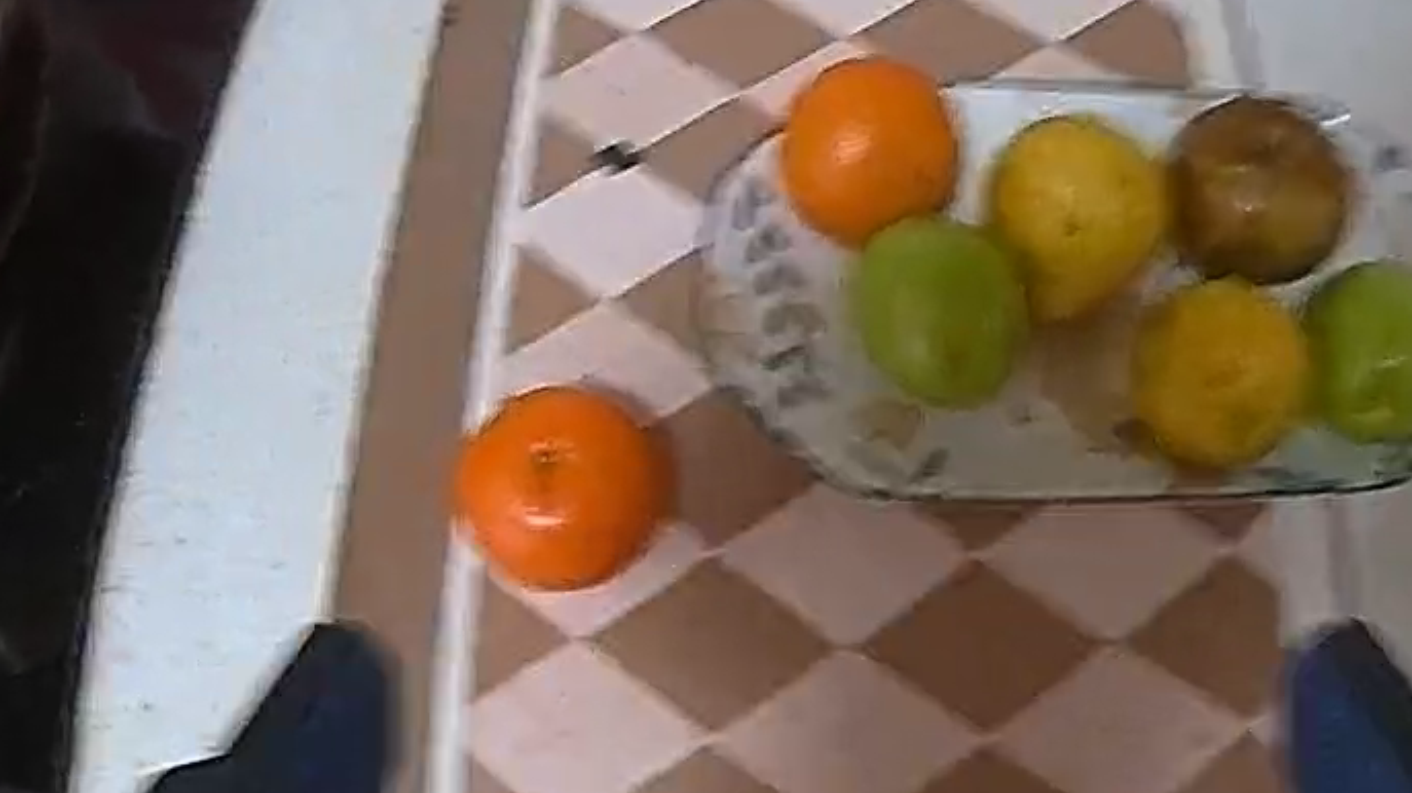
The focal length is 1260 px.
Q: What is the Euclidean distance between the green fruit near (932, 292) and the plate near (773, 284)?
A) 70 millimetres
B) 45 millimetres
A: A) 70 millimetres
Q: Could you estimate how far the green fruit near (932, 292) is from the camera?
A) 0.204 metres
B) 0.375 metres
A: B) 0.375 metres
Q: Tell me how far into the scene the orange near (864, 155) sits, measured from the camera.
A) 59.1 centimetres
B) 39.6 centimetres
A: B) 39.6 centimetres
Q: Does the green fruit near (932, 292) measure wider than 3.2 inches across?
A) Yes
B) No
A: B) No
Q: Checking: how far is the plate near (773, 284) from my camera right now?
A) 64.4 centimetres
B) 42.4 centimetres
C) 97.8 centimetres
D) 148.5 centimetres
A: B) 42.4 centimetres
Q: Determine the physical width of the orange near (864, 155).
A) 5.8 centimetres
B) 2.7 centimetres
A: A) 5.8 centimetres
